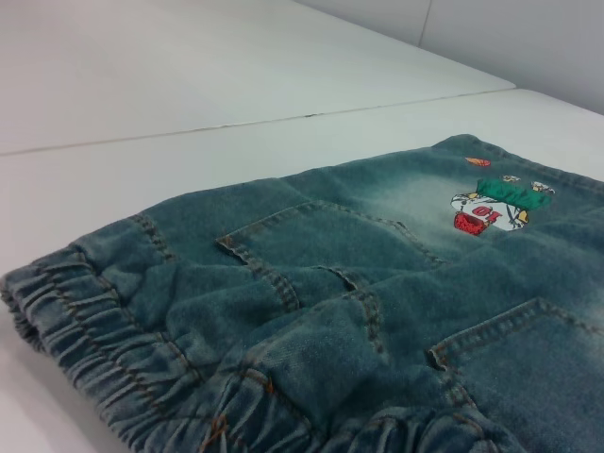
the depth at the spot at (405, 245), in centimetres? 40.1 cm.
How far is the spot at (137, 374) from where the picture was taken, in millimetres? 255 mm.
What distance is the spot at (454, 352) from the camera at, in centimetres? 30.1 cm.
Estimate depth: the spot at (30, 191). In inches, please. 15.3 in.
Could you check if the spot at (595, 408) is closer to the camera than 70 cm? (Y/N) Y.
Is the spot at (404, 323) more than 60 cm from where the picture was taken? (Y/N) N.
